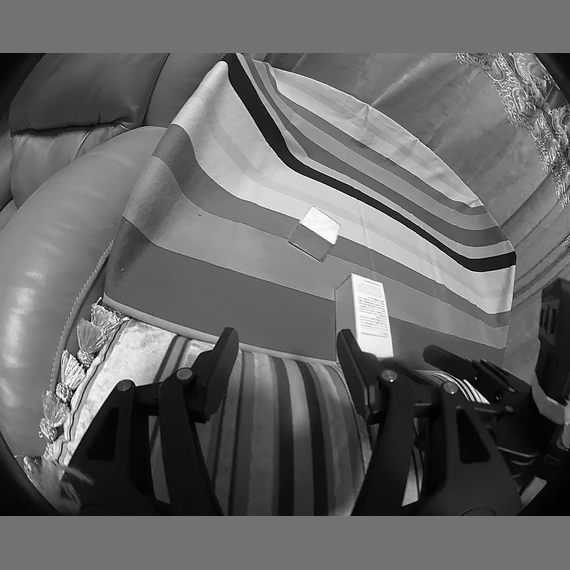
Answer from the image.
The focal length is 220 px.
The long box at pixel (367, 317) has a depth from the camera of 7.4 inches.
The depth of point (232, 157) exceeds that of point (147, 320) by 4.0 inches.
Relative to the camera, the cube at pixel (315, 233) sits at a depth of 9.0 inches.
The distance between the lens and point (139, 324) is 5.9 inches.
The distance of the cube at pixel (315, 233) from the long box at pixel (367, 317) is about 4.0 inches.
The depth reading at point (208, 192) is 9.2 inches.
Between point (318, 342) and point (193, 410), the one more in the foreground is point (193, 410).
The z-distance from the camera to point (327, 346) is 7.9 inches.
